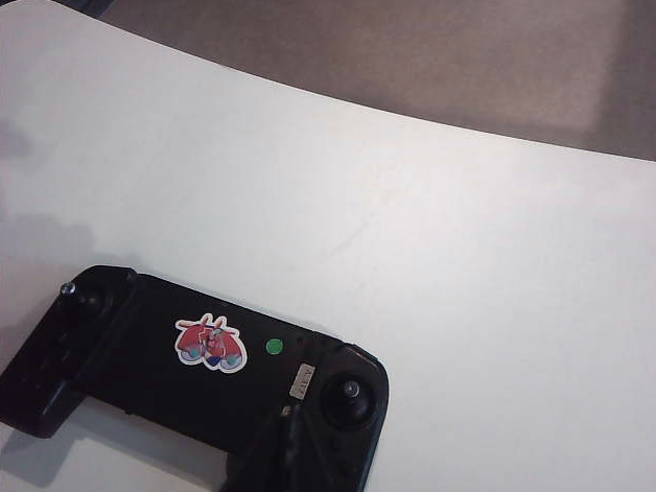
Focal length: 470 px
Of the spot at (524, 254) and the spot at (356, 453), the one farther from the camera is the spot at (524, 254).
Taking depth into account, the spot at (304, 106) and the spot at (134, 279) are 19.2 centimetres apart.
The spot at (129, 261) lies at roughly 34.5 centimetres from the camera.
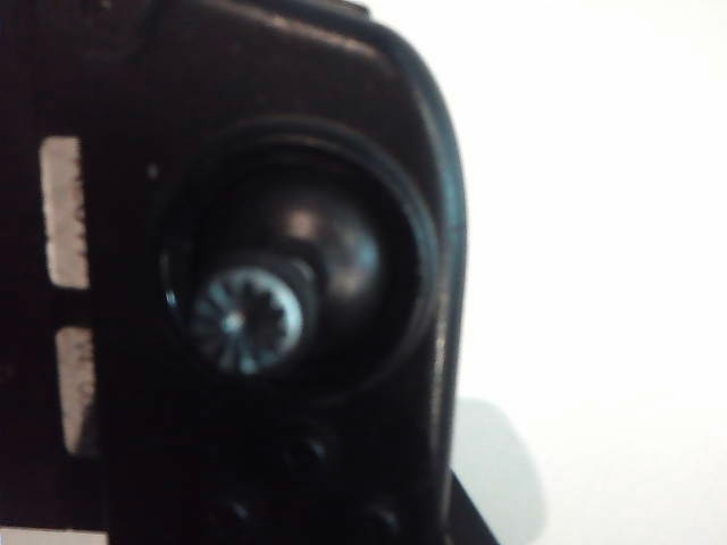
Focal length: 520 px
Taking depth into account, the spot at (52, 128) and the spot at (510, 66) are 6.7 centimetres apart.
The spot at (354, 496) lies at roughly 6.5 centimetres from the camera.
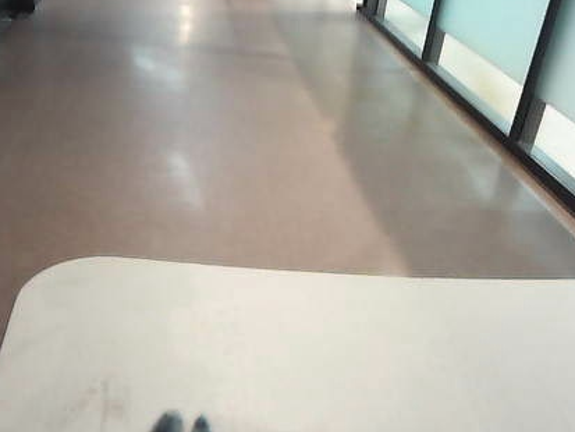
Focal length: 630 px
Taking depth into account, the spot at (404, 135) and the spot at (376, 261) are 98.5 centimetres apart.
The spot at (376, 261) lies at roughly 182.1 centimetres from the camera.
